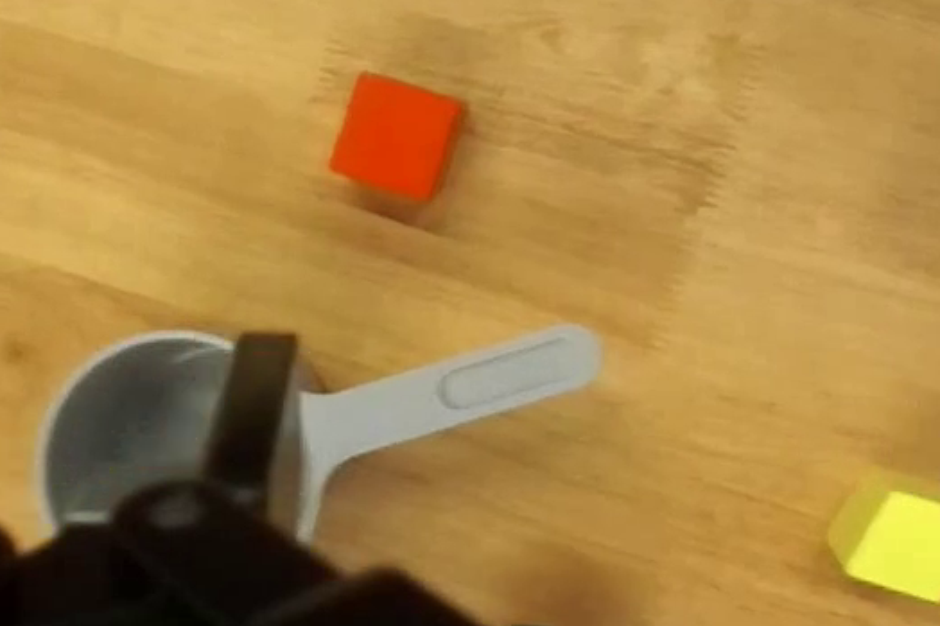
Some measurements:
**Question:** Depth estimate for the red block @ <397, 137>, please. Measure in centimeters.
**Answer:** 40.1

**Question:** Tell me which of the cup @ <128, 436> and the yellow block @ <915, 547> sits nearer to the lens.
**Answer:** yellow block

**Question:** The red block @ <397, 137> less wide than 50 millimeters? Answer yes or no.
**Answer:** Yes.

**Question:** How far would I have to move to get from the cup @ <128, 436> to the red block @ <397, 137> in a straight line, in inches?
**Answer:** 5.5

